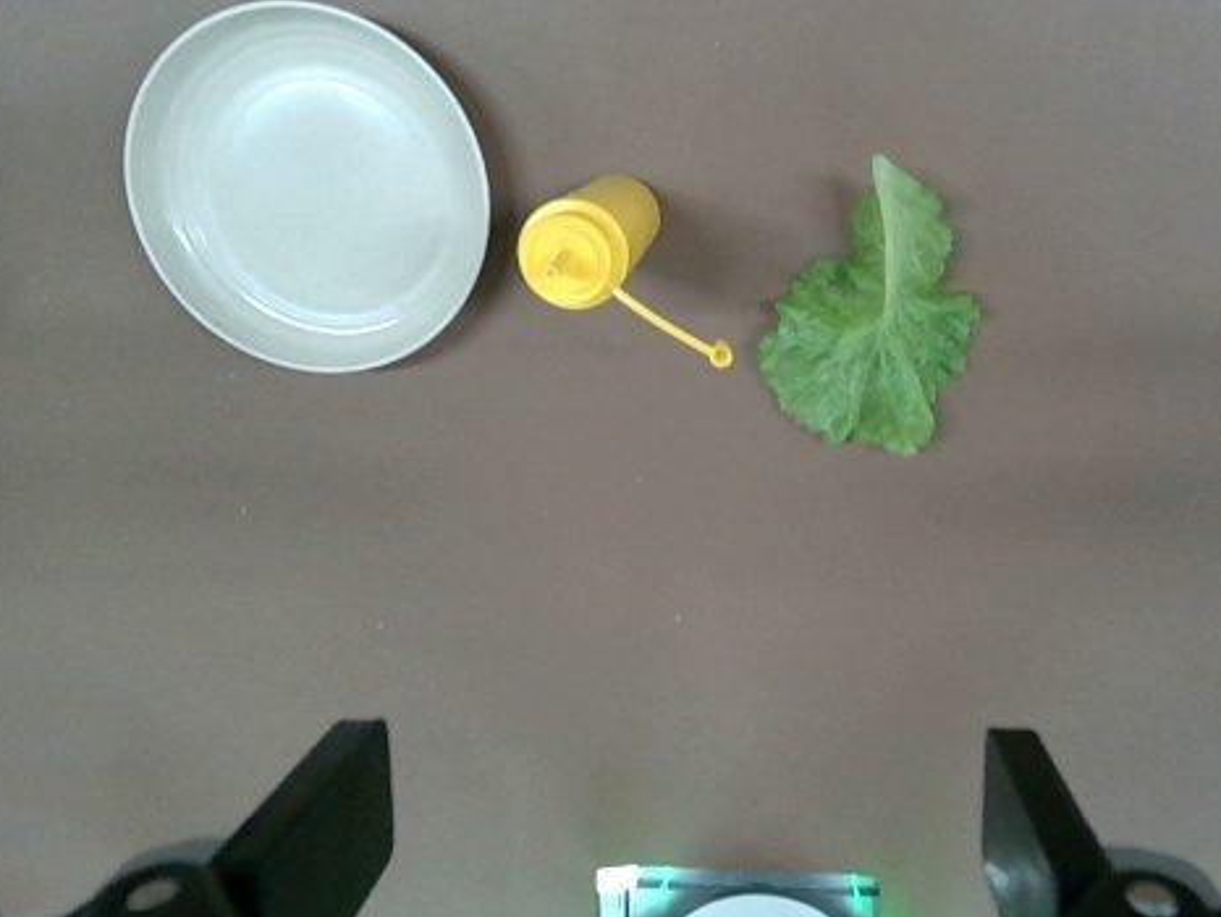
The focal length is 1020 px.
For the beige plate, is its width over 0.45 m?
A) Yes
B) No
B)
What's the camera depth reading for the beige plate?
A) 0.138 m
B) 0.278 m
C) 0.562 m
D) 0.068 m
C)
